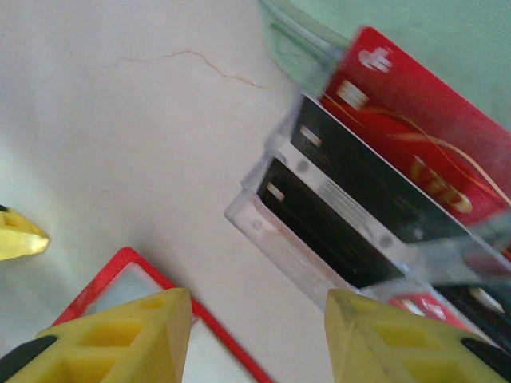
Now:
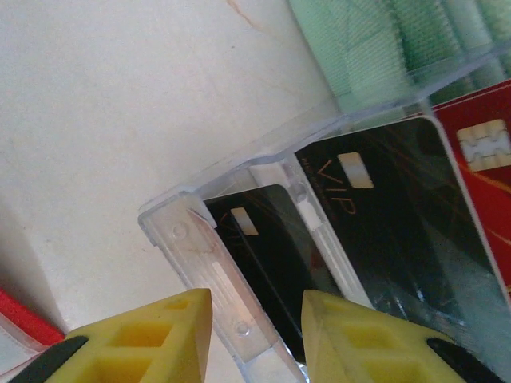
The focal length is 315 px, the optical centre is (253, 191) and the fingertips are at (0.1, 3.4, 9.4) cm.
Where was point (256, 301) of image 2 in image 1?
[304, 244]
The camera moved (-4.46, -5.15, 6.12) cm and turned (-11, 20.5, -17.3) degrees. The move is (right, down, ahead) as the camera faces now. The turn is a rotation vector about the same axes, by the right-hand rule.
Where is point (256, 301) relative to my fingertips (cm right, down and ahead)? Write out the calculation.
Match in image 1: (304, 244)
Lens distortion: small
Without the rotation = (304, 244) rotated by (11, -20.5, 17.3) degrees = (183, 179)
Disparity in y = 179 - 301 = -122 px
Pixels from centre = 179 - 191 = -12 px
Depth = (focal length · move down - pixels from centre · move ahead) / disparity = (315 · (-5.15) - (-12) · 6.12) / (-122) = (-1622.25 - (-73.44)) / (-122) = -1548.81 / (-122) = 12.7 cm
Right of the camera = (x - centre x) · depth / focal length = (256 - 253) · 12.7 / 315 = 0.1 cm
Down from the camera = (y - centre y) · depth / focal length = (301 - 191) · 12.7 / 315 = 4.4 cm
From the fingertips = (right, down, depth) - fingertips = (0.1, 4.4, 12.7) - (0.1, 3.4, 9.4) = (0.0, 1.0, 3.3) cm
Between the fingers? no
